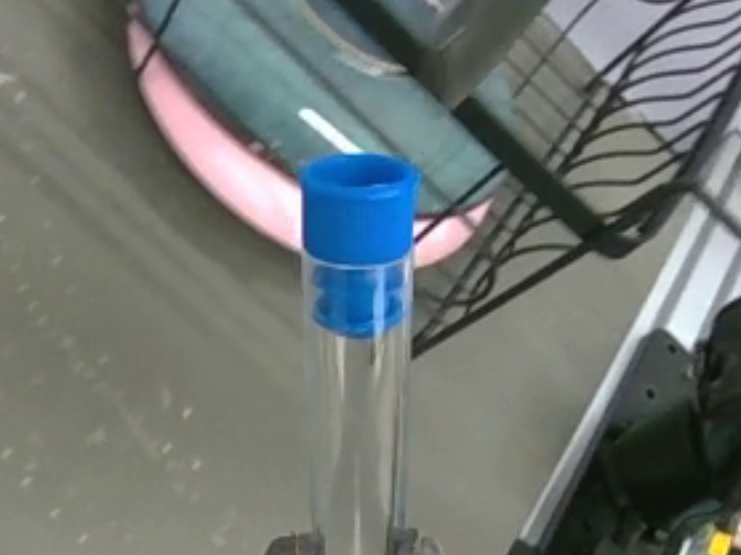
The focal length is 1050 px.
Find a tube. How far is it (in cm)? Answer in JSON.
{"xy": [358, 196], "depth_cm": 10.8}
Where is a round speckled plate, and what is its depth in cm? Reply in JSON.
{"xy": [265, 49], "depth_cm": 43.5}
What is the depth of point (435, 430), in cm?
49.9
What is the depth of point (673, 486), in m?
0.495
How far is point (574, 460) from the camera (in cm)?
53.7
